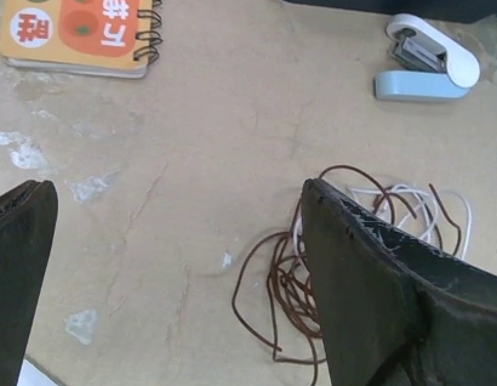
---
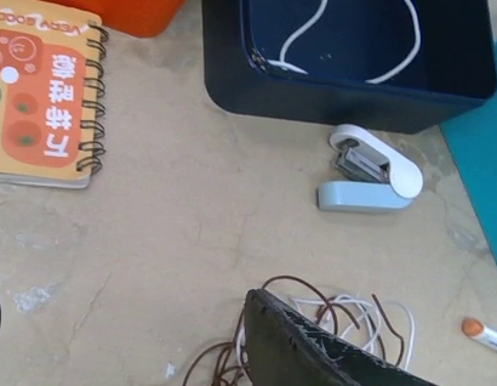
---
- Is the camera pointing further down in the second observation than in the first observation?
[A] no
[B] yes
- A
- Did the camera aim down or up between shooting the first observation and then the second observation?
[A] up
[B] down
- A
